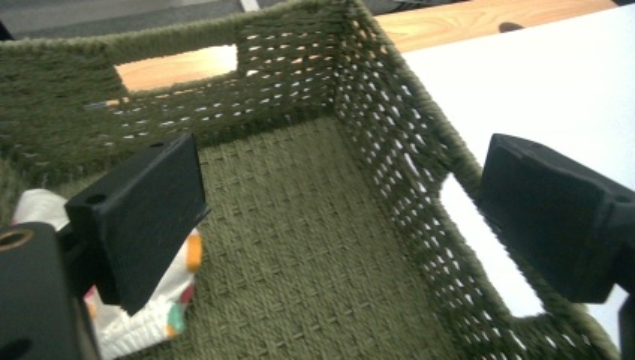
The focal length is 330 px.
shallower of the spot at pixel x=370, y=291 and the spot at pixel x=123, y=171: spot at pixel x=123, y=171
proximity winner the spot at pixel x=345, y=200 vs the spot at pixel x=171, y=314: spot at pixel x=171, y=314
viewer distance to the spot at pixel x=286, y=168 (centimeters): 28.1
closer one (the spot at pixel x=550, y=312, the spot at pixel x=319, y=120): spot at pixel x=550, y=312
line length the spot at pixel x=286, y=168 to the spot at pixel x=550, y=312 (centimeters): 20.1
